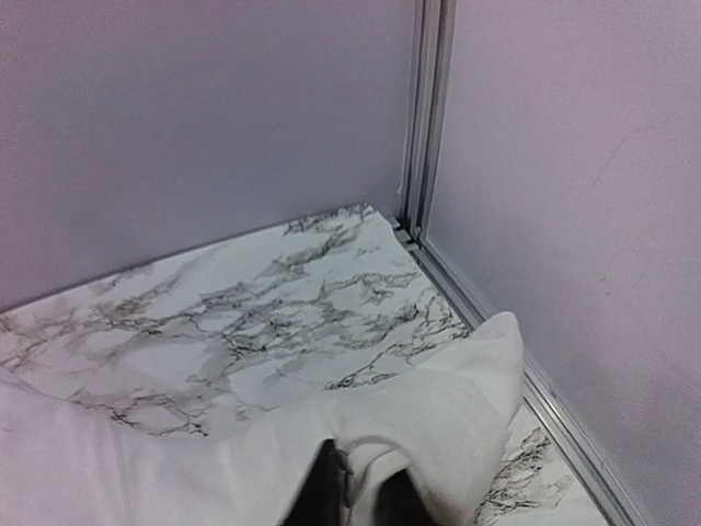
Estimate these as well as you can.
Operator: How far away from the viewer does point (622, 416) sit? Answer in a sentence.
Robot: The camera is separated from point (622, 416) by 0.252 metres.
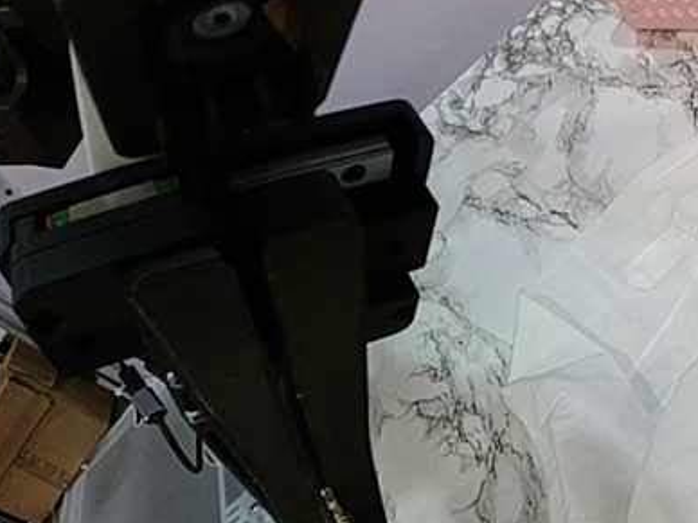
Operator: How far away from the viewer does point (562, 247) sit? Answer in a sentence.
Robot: The camera is separated from point (562, 247) by 0.385 metres.
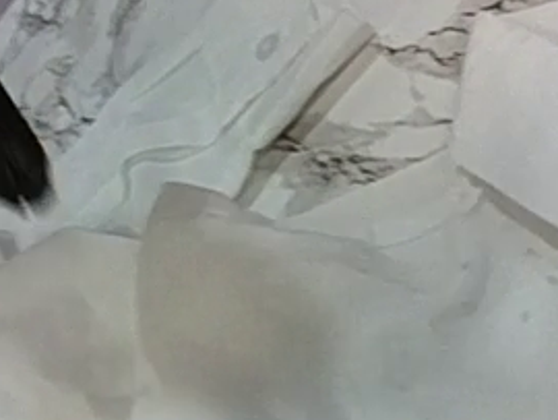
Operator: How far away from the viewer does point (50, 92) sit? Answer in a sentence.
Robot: The camera is separated from point (50, 92) by 0.407 metres.
